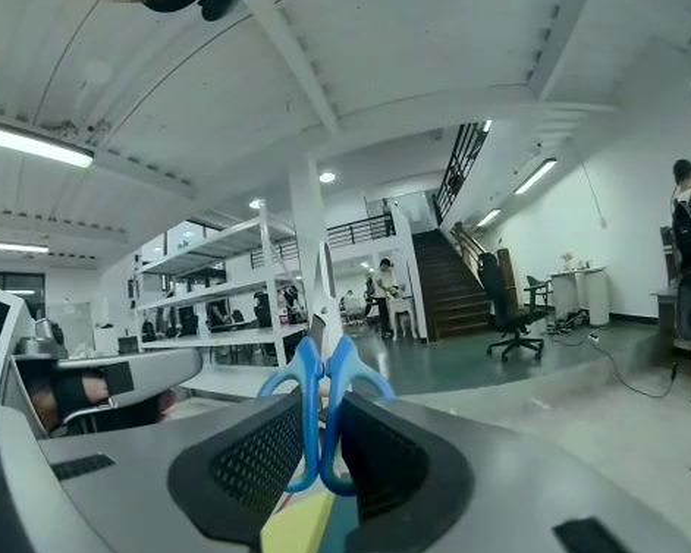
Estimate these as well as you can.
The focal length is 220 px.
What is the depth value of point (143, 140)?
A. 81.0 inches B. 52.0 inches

B.

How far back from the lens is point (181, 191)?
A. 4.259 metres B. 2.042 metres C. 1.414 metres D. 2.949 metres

B.

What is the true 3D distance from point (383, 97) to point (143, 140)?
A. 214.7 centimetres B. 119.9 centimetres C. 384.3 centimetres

A.

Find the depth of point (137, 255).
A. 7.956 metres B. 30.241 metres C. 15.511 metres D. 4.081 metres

D.

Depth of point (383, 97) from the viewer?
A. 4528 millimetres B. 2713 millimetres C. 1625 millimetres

C.

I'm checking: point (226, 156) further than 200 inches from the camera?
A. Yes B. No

B.

